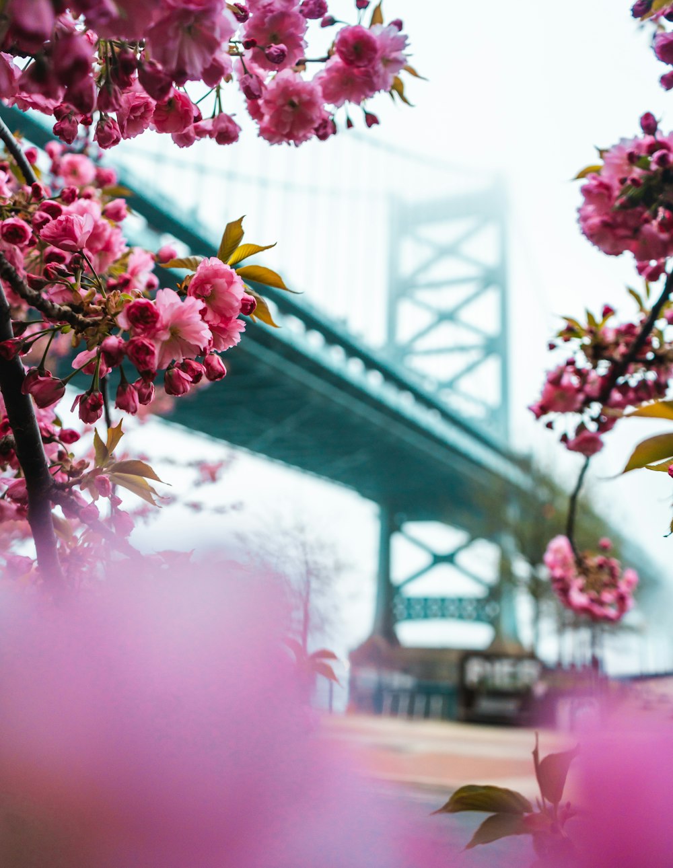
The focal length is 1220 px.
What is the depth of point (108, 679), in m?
0.793
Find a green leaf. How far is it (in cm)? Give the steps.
Pixel: (486, 801)
Opposite edges: (435, 811), (529, 803)
Size in pixels = sqrt((529 - 435)**2 + (811 - 803)**2) = 94 px
True size ~ 6.8 cm
Distance from the camera = focal length * true size / size in pixels = 1220 * 6.8 / 94 = 88.3 cm
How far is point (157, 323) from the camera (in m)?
0.849
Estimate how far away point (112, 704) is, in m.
0.790
